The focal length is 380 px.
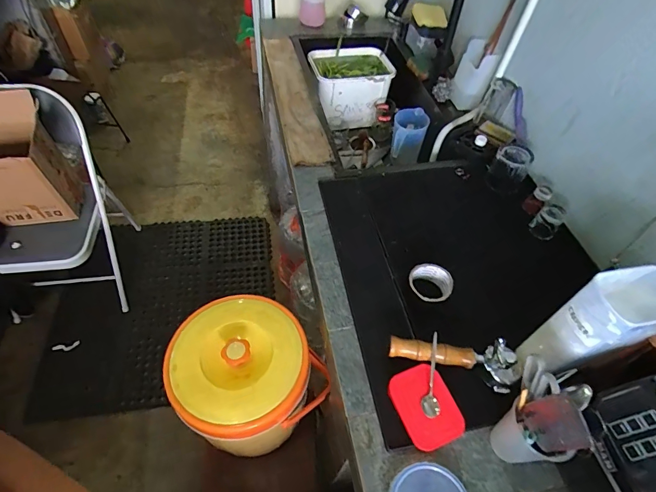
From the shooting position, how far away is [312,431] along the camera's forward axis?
48.97 inches

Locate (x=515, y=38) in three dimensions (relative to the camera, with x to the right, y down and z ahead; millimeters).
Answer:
(468, -519, 960)

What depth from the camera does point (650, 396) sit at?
0.47 meters

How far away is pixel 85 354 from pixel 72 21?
1765mm

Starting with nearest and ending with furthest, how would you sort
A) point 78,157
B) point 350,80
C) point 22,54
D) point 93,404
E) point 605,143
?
point 605,143, point 350,80, point 93,404, point 78,157, point 22,54

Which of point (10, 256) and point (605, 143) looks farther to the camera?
point (10, 256)

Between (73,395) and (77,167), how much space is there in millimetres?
949

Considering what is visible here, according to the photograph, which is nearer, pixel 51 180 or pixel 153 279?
pixel 51 180

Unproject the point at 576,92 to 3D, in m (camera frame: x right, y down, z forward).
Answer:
(0.535, -0.331, 0.828)

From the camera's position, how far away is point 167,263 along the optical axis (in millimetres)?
1774

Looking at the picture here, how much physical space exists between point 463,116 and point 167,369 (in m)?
0.99

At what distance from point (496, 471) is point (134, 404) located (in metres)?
1.30

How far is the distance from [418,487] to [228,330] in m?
0.48

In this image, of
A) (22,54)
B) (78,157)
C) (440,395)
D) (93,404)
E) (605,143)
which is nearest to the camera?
(440,395)

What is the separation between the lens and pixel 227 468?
1294 millimetres

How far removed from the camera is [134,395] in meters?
1.43

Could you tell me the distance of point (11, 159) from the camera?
1.14 m

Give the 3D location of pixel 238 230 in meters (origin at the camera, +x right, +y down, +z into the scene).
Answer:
(-0.455, -0.078, 1.953)

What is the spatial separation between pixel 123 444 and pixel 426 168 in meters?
1.36

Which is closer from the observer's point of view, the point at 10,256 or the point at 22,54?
the point at 10,256

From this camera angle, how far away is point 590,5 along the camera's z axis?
2.551ft

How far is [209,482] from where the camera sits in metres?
1.27

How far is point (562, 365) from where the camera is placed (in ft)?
1.87
